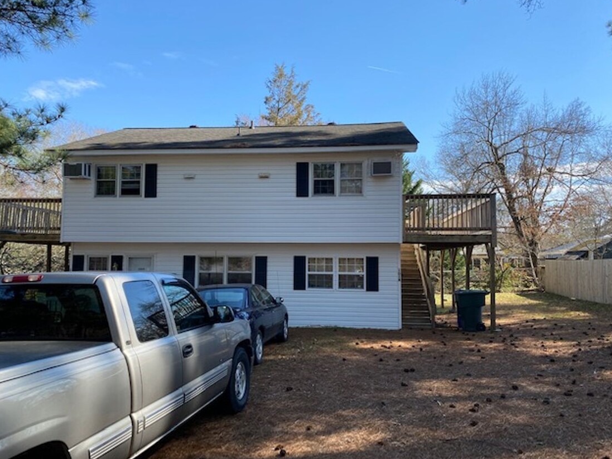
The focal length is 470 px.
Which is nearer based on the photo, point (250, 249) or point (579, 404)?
point (579, 404)

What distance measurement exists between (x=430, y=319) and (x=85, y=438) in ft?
41.9

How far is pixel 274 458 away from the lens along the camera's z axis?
4.35 m

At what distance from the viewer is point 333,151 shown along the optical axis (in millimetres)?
13715

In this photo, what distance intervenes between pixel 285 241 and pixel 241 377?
326 inches

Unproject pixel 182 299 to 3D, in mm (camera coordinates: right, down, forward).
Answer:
(-1226, 698, 4659)

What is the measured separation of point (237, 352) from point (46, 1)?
22.4 ft

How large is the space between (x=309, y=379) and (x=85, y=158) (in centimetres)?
1093

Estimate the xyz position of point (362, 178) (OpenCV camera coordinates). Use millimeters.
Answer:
(1659, -1499, 13843)

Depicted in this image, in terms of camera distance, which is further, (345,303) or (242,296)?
(345,303)

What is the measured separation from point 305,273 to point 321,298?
0.89m

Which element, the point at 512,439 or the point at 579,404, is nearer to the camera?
the point at 512,439

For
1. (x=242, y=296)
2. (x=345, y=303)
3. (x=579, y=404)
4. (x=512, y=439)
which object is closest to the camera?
(x=512, y=439)

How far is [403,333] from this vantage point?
12.9 meters

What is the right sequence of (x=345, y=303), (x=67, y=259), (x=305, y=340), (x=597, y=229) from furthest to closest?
(x=597, y=229)
(x=67, y=259)
(x=345, y=303)
(x=305, y=340)

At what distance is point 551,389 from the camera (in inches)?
267

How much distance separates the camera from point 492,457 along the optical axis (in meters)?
4.36

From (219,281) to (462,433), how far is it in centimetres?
1050

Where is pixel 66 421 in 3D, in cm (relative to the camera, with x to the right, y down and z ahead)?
(-136, 109, 266)

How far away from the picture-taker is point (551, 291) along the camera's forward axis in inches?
963

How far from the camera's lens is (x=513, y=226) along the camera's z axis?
27.9m

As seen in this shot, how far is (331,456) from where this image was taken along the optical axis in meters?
4.39

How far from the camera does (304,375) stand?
7659 millimetres
